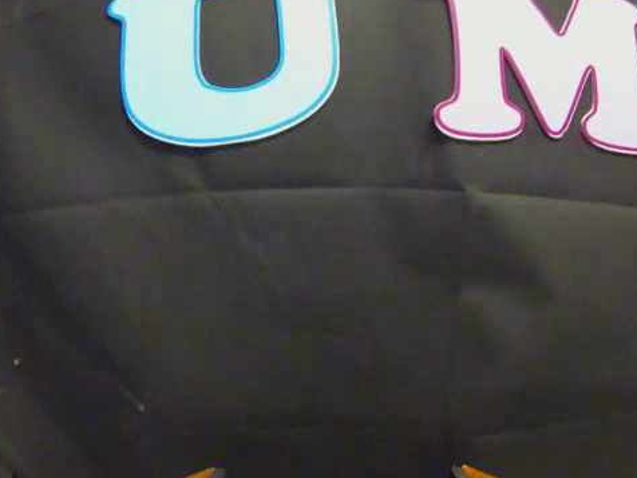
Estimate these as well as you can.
Quick one: depth of point x=349, y=267?
Answer:
The camera is 45.1 centimetres from point x=349, y=267.
The black cloth wall at x=333, y=309 — depth?
Answer:
45.8 centimetres from the camera.
Give me the range from the camera to point x=320, y=295.
Answer:
That's 45.7 centimetres.
How far does point x=162, y=356 lie from the point of view of this shot?
Answer:
It's about 48.0 centimetres away.
Tell me the distance from the viewpoint to point x=465, y=372.
Answer:
Depth: 45.9 centimetres.
How far from the camera would you say point x=624, y=105 is?
Answer:
About 40.2 centimetres from the camera.
Kindly provide the distance between point x=320, y=295 and the black cloth wall at x=333, y=309.
Answer:
Somewhere around 2.3 centimetres.
Please report the distance between the lens and point x=79, y=34.
Answer:
The camera is 42.9 centimetres from point x=79, y=34.
